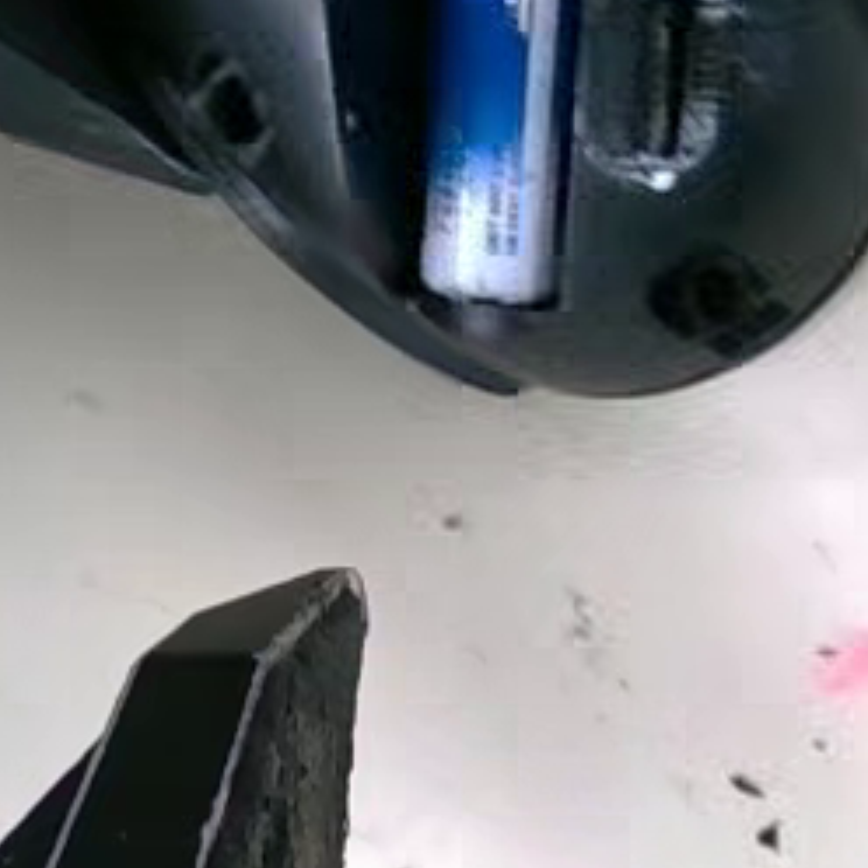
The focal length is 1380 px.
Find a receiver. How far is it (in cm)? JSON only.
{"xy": [659, 61], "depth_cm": 10.8}
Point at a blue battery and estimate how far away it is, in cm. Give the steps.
Location: (491, 85)
Edges: (431, 89), (567, 96)
Size in the image = sqrt((567 - 431)^2 + (96 - 89)^2) = 136 px
Actual size: about 1.1 cm
Depth = focal length * actual size / size in the image = 1380 * 1.1 / 136 = 11.2 cm
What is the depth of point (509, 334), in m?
0.124
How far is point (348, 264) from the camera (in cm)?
12.0
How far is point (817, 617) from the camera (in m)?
0.142
